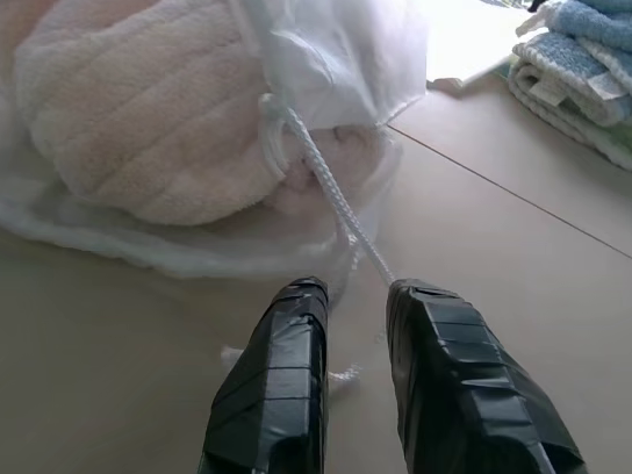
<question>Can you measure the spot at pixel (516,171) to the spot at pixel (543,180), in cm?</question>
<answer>~1.6 cm.</answer>
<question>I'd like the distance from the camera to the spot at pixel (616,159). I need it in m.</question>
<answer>~0.294 m.</answer>
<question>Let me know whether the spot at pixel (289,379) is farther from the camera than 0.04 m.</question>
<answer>Yes.</answer>
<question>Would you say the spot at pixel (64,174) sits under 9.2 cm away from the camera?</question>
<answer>No.</answer>
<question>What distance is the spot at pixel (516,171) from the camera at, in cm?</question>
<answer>~25.3 cm.</answer>
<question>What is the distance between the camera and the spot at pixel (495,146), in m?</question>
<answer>~0.267 m.</answer>
